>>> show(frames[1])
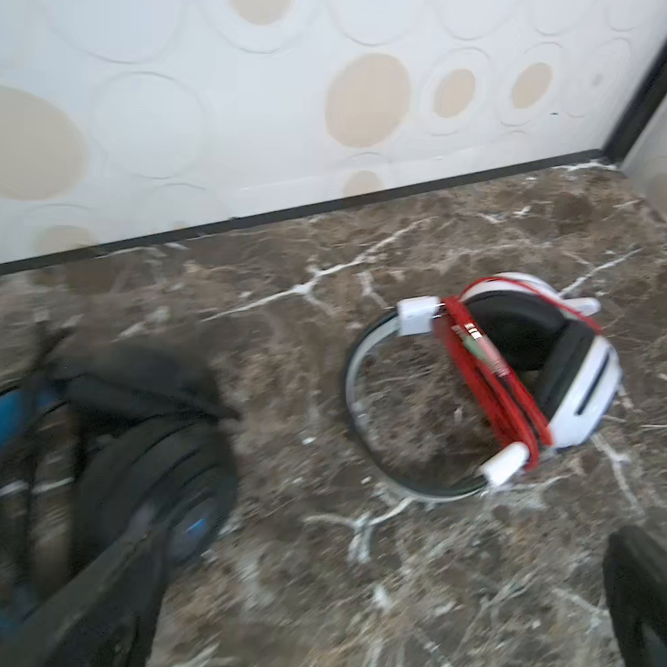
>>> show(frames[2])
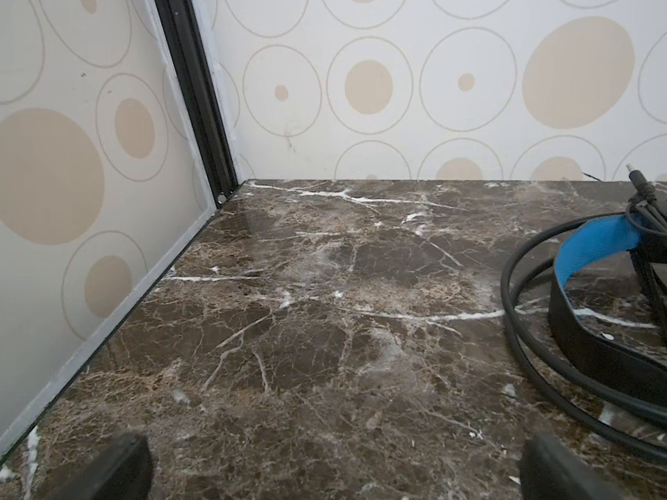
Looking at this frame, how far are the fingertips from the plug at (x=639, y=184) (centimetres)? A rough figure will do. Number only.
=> 31
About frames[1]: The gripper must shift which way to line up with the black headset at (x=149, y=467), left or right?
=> left
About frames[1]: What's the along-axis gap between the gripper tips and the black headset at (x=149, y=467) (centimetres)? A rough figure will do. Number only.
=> 13
